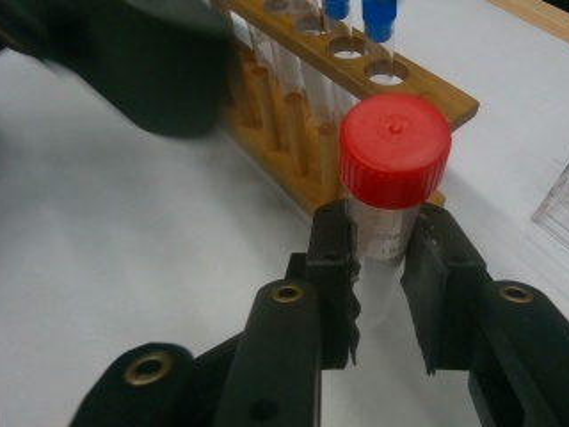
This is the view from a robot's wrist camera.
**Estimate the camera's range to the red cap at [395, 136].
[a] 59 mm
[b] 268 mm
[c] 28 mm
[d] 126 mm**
a

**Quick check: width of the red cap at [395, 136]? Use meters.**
0.017 m

